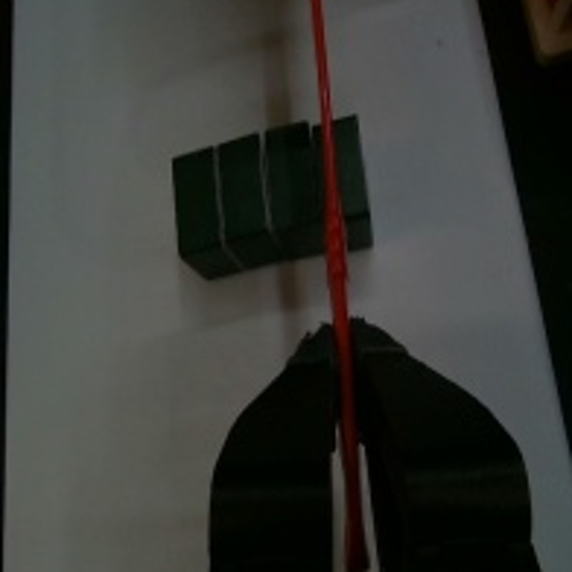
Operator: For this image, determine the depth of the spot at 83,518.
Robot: ~24 cm
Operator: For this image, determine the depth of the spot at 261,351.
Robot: ~23 cm
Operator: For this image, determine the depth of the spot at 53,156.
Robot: ~28 cm
